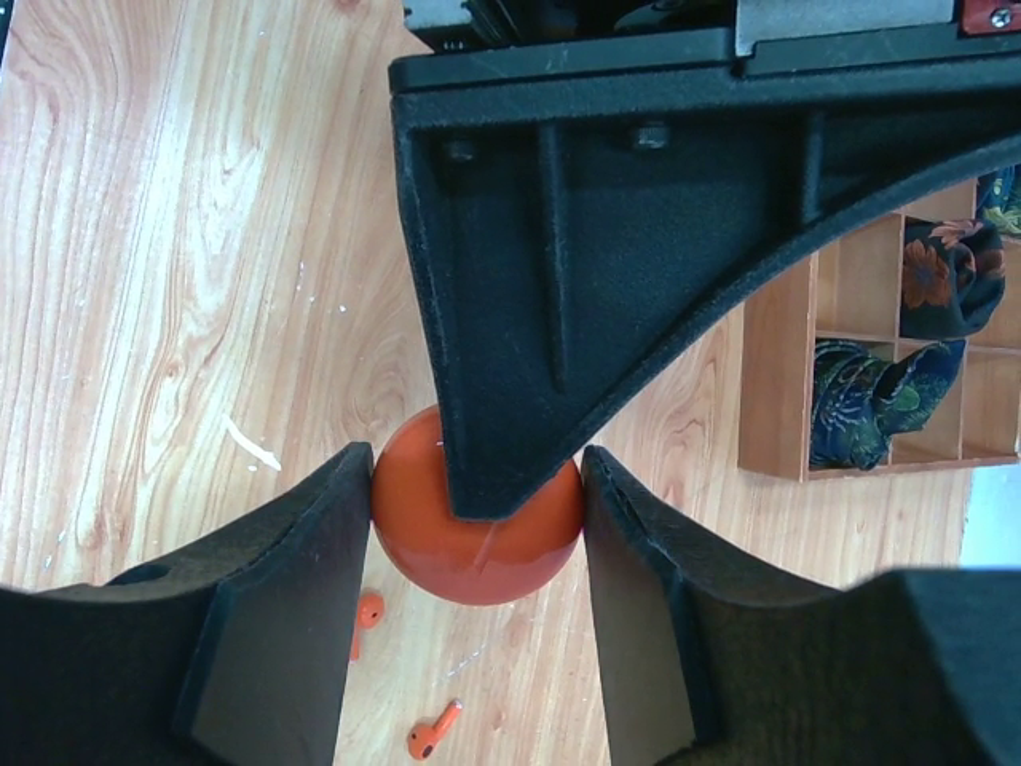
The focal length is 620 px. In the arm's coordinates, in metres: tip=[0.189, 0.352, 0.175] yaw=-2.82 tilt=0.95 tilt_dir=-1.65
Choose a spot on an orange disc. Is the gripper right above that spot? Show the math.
Orange disc: at (469, 562)
Spot straight below the gripper: (478, 460)
Error right in the picture ≈ -0.008 m
Error up in the picture ≈ -0.021 m
Picture right, in the arm's axes = (cos(yaw), sin(yaw)) = (cos(-2.82), sin(-2.82)) = (-0.949, -0.316)
Picture up, in the arm's axes = (-sin(yaw), cos(yaw)) = (0.316, -0.949)
Move = error right * picture right + error up * picture up = -0.008 * (-0.949, -0.316) + (-0.021) * (0.316, -0.949) = (0.001, 0.022) m
New position = tip + move = (0.189, 0.352) + (0.001, 0.022) = (0.190, 0.374) m
Length of the move = sqrt(0.001^2 + 0.022^2) = 0.022 m
Lined up (within 0.02 m)? 0.022 >= 0.02, so no
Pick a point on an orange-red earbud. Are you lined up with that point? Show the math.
Orange-red earbud: at (423, 738)
Spot straight below the gripper: (478, 460)
Error right in the picture ≈ 0.045 m, ignoring height (the point only appears left of the landing spot because of the viewpoint)
Error up in the picture ≈ -0.163 m
Picture right, in the arm's axes = (cos(yaw), sin(yaw)) = (cos(-2.82), sin(-2.82)) = (-0.949, -0.316)
Picture up, in the arm's axes = (-sin(yaw), cos(yaw)) = (0.316, -0.949)
Move = error right * picture right + error up * picture up = 0.045 * (-0.949, -0.316) + (-0.163) * (0.316, -0.949) = (-0.094, 0.140) m
New position = tip + move = (0.189, 0.352) + (-0.094, 0.140) = (0.095, 0.492) m
Length of the move = sqrt((-0.094)^2 + 0.140^2) = 0.169 m
Lined up (within 0.02 m)? 0.169 >= 0.02, so no
